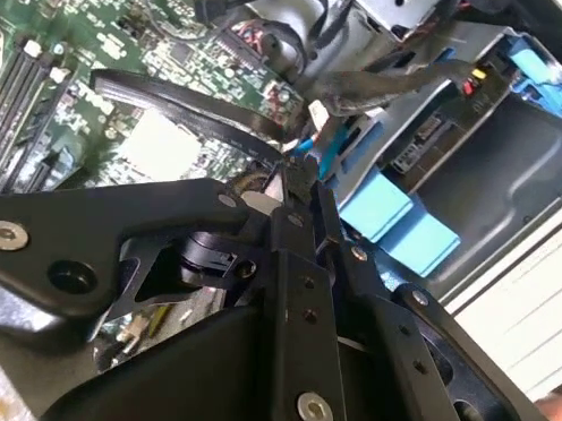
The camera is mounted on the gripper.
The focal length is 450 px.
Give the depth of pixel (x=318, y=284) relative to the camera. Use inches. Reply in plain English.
The distance between the lens and pixel (x=318, y=284) is 3.7 in.
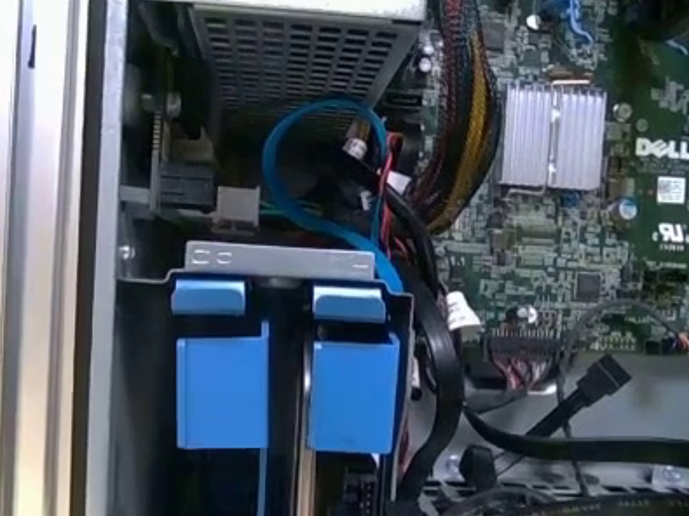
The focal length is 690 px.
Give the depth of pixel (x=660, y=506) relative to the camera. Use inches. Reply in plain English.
The distance between the lens and pixel (x=660, y=506) is 7.0 in.
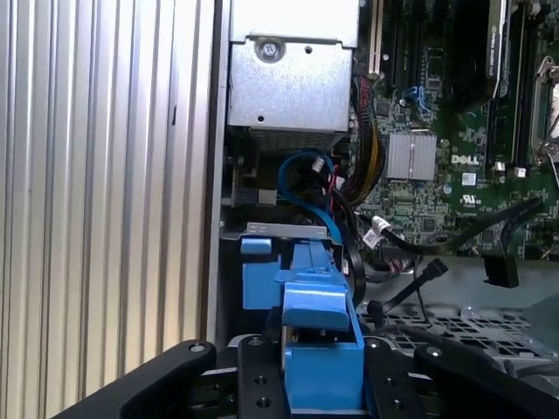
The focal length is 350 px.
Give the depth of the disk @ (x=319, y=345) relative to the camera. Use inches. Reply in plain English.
The distance between the lens and the disk @ (x=319, y=345) is 4.1 in.
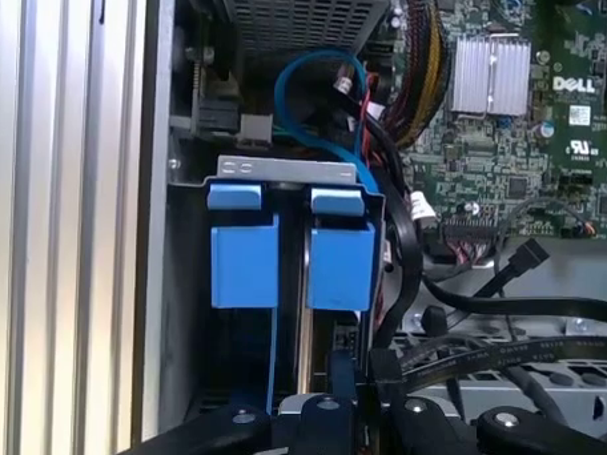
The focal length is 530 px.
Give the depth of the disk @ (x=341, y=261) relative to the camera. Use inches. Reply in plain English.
The distance between the lens and the disk @ (x=341, y=261) is 6.7 in.
